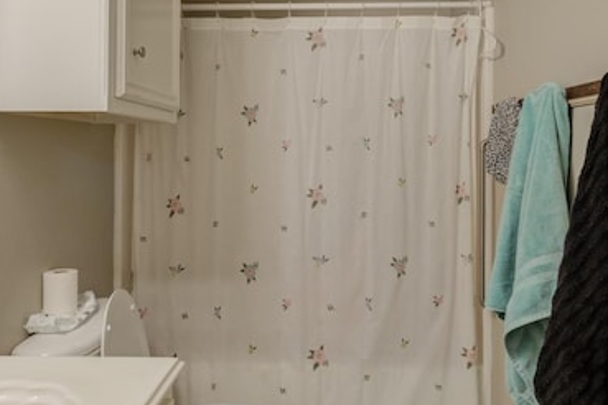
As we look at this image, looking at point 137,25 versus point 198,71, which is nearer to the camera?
point 137,25

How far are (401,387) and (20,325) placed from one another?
4.39 ft

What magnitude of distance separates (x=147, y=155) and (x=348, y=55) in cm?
87

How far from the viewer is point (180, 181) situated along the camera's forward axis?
2082 millimetres

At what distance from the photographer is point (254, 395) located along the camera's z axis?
7.03ft

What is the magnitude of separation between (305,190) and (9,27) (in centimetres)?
112

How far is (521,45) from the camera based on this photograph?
162 centimetres

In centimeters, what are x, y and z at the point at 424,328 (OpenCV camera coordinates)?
(47, 48, 206)

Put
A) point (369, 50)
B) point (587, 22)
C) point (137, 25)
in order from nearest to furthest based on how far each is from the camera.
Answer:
point (587, 22) < point (137, 25) < point (369, 50)

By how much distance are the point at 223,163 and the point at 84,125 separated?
0.51 metres

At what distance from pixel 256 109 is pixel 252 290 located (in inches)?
27.8

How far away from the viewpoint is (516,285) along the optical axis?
126cm

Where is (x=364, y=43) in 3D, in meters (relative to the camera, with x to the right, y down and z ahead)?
(0.23, -0.61, 1.96)

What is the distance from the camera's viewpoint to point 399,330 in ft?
6.78

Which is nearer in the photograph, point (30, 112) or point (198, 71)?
point (30, 112)

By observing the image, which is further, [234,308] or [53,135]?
[234,308]

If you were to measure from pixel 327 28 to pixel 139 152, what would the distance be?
87cm

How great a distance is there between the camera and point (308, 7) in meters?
1.98

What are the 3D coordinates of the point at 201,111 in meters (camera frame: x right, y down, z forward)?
(-0.40, -0.36, 2.05)

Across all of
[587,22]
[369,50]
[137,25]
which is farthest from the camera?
[369,50]

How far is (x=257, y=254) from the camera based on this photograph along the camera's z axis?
209cm

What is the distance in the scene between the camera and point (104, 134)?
2.00m

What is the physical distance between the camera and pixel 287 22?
6.50ft
